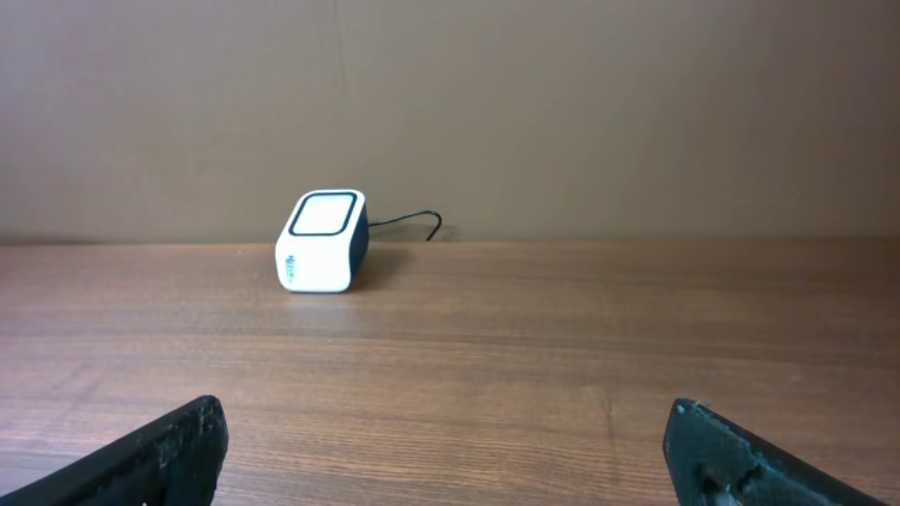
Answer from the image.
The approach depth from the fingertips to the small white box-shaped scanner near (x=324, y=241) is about 40 centimeters.
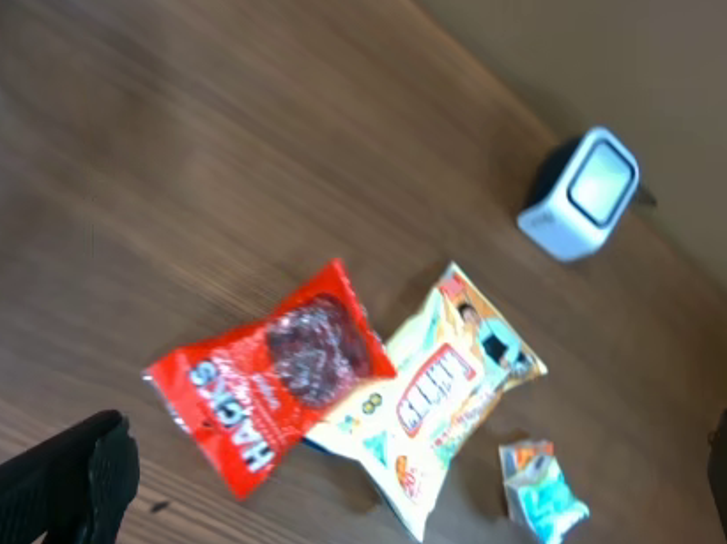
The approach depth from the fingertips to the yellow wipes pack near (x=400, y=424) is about 29 centimeters.
